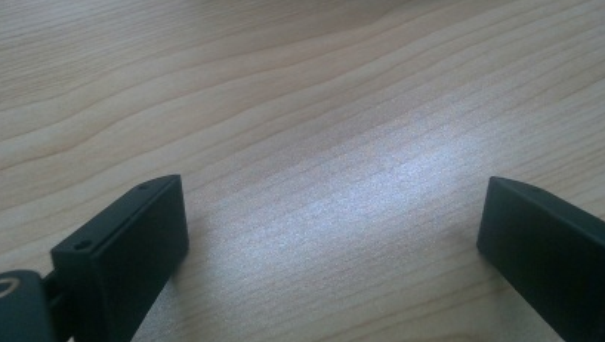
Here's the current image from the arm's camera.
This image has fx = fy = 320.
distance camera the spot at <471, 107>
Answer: 5.7 centimetres
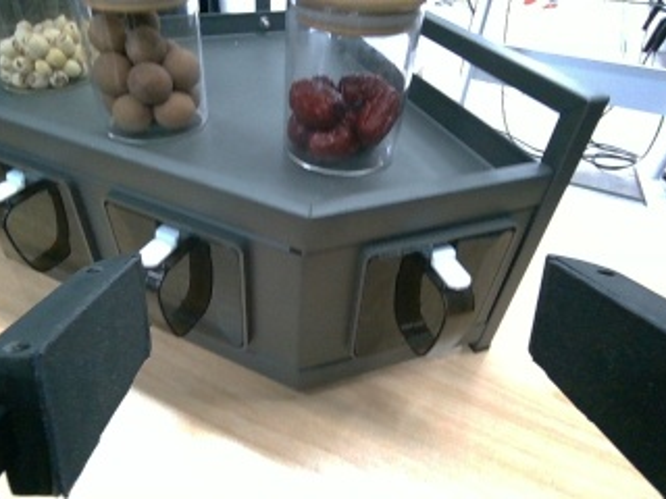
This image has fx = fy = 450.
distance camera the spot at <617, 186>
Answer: 166.6 centimetres
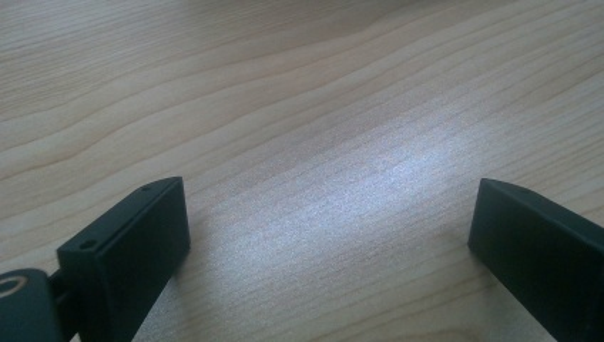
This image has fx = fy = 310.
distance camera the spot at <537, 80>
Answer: 6.0 centimetres
